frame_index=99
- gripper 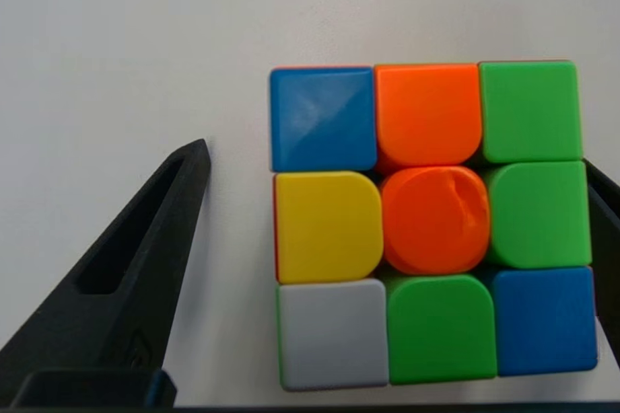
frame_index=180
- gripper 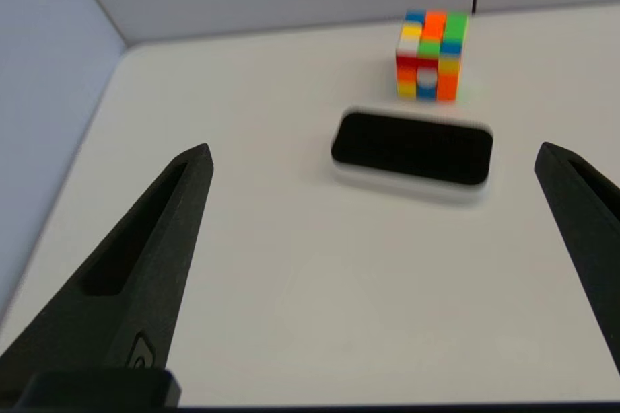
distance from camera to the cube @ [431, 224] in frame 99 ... 74 millimetres
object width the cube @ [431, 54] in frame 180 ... 55 millimetres
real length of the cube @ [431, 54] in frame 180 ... 80 millimetres
